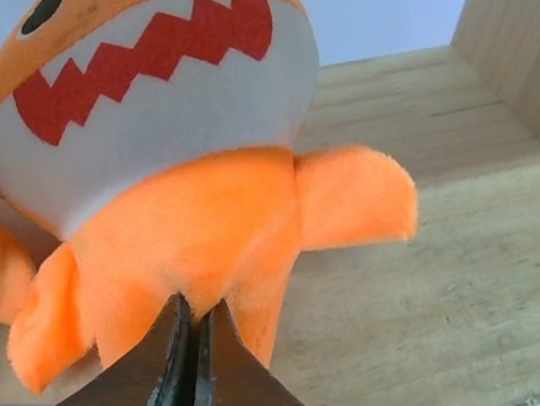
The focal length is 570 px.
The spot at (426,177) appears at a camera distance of 264 mm.
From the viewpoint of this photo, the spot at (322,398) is 192 mm away.
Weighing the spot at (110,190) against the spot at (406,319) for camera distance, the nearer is the spot at (110,190).
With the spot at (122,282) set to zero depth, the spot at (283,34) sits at 26 mm.
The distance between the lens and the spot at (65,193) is 153 mm.
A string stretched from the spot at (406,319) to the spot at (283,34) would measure 113 mm.
